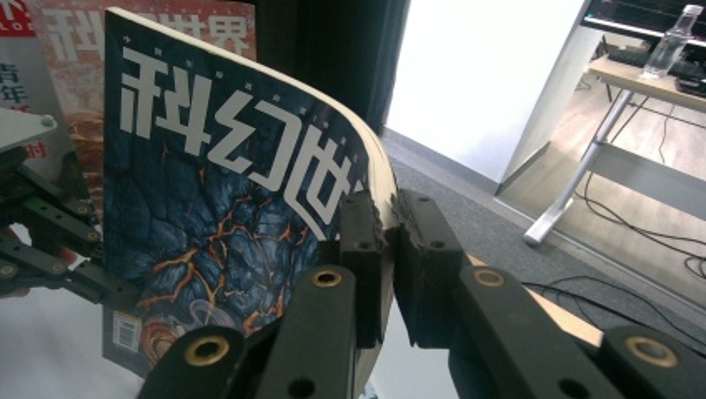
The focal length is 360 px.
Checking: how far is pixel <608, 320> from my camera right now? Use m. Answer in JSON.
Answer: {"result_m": 1.296}
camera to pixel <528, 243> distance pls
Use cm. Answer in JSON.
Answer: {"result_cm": 156.5}
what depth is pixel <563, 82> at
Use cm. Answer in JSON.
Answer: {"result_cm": 169.8}
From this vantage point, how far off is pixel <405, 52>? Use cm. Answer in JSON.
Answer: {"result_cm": 175.9}
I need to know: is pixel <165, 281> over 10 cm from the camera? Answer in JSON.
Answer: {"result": true}
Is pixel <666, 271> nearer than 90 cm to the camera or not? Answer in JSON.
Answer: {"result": false}
